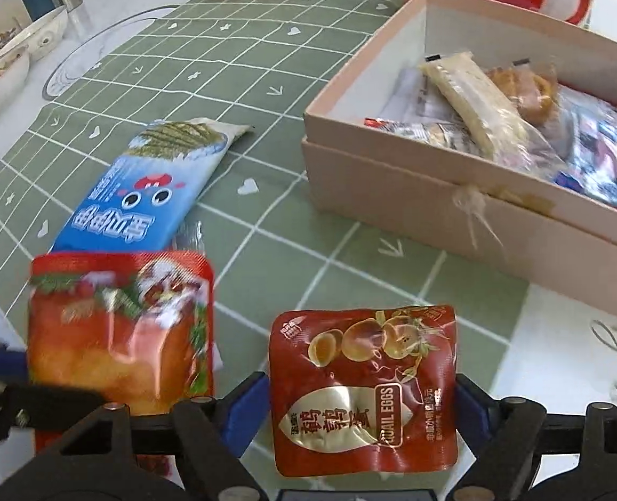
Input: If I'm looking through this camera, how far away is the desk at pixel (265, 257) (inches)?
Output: 8.6 in
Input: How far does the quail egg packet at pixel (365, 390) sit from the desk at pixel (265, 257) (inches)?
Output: 4.4 in
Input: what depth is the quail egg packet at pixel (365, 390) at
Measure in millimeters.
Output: 124 mm
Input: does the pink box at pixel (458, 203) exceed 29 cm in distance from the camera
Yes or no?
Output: No
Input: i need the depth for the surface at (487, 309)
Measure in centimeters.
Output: 18.1 cm
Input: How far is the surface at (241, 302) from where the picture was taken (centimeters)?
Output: 20.6 cm
